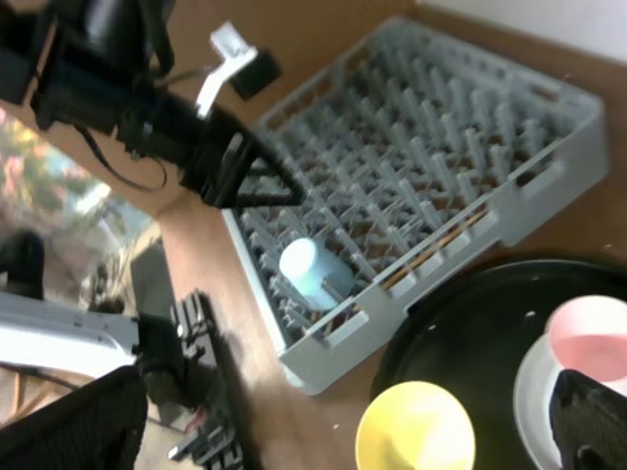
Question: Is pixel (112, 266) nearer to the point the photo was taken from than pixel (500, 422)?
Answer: no

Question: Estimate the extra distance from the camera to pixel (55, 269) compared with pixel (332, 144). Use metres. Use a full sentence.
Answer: Behind pixel (332, 144), at a greater camera distance, sits pixel (55, 269), by 1.653 metres.

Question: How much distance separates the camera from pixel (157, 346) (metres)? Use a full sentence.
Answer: Looking through the camera, pixel (157, 346) is about 0.527 metres away.

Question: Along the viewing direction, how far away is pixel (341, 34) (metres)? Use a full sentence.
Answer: The z-distance from the camera to pixel (341, 34) is 0.859 metres.

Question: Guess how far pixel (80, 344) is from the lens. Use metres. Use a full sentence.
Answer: The camera sees pixel (80, 344) at a depth of 0.473 metres.

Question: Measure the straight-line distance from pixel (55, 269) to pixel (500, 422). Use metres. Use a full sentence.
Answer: The distance of pixel (55, 269) from pixel (500, 422) is about 2.610 metres.

